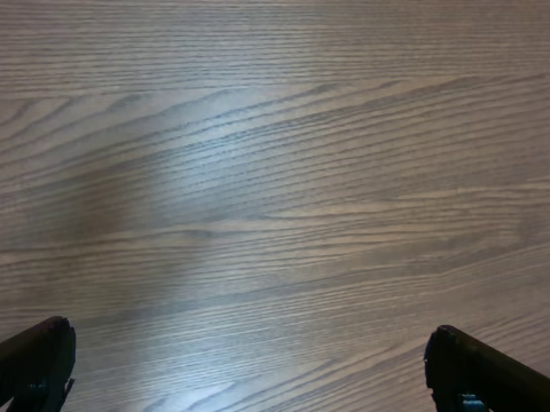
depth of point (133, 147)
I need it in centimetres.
Around 31.9 cm.

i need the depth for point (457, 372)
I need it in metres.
Around 0.084 m.

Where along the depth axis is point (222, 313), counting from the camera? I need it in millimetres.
Around 358 mm.

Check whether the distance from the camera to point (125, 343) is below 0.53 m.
Yes.

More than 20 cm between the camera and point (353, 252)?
Yes.

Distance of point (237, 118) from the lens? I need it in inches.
Around 13.5 in.

